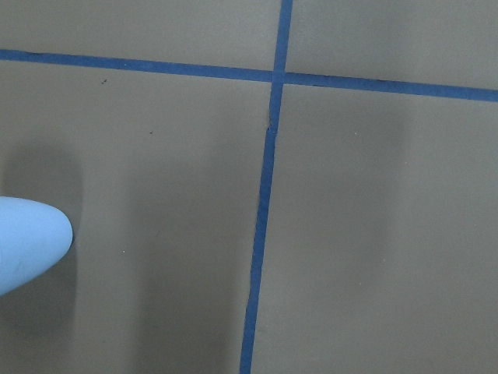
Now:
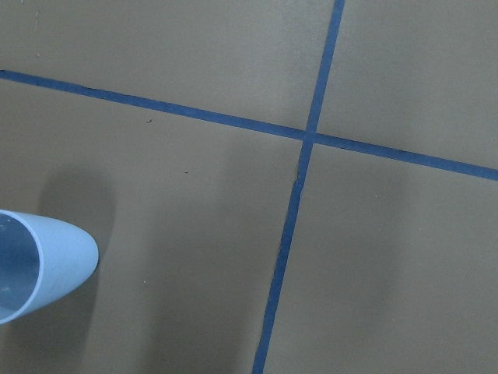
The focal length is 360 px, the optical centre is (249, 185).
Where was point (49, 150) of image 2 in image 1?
[3, 127]
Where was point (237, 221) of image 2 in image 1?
[212, 178]
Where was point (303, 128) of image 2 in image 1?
[271, 68]
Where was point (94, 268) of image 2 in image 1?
[70, 244]
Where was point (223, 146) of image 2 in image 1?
[187, 99]
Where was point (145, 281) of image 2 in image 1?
[124, 251]
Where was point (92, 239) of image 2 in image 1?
[64, 215]
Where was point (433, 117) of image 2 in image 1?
[411, 38]
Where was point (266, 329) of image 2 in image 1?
[254, 285]
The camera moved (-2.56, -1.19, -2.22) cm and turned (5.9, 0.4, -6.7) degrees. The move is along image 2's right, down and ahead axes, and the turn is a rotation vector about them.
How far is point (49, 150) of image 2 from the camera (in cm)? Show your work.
In image 1: (3, 127)
Lens distortion: small
Corrected for the turn = (3, 127) rotated by (-5.9, -0.4, 6.7) degrees = (9, 136)
Disparity in x = 9 - 49 = -40 px
Pixels from centre = 9 - 249 = -240 px
Depth = (focal length * move right - pixels from centre * move ahead) / disparity = (360 * (-2.56) - (-240) * (-2.22)) / (-40) = (-921.6 - 532.8) / (-40) = -1454.4 / (-40) = 36.4 cm
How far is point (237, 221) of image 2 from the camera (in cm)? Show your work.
In image 1: (212, 178)
Lens distortion: small
Corrected for the turn = (212, 178) rotated by (-5.9, -0.4, 6.7) degrees = (208, 211)
Disparity in x = 208 - 237 = -29 px
Pixels from centre = 208 - 249 = -41 px
Depth = (focal length * move right - pixels from centre * move ahead) / disparity = (360 * (-2.56) - (-41) * (-2.22)) / (-29) = (-921.6 - 91.02) / (-29) = -1012.62 / (-29) = 34.9 cm
